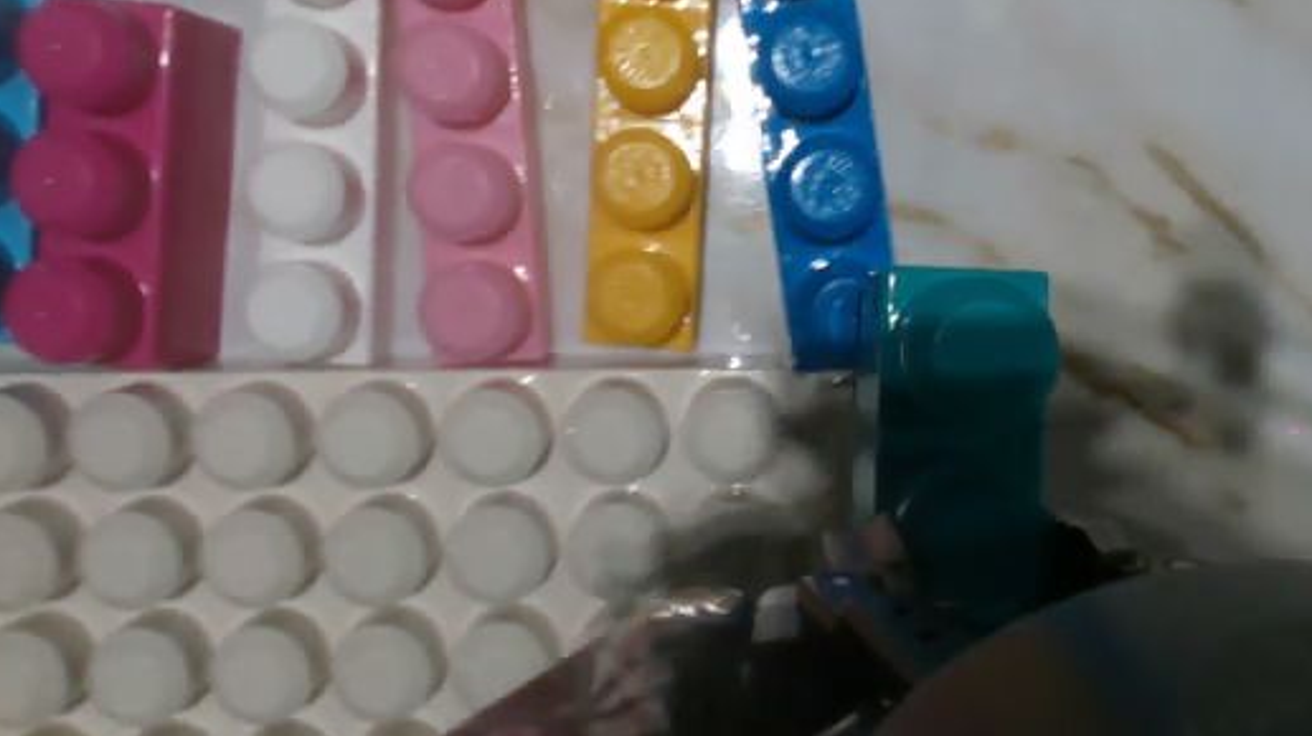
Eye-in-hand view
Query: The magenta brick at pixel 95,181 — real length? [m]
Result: 0.090m
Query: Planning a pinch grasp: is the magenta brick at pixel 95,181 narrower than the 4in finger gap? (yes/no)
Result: yes
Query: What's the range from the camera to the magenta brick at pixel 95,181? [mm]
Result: 278mm
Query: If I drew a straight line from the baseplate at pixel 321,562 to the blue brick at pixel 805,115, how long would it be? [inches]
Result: 7.0in
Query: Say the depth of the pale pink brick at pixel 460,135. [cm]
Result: 31.3cm
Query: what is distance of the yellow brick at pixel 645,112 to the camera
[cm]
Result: 30.9cm
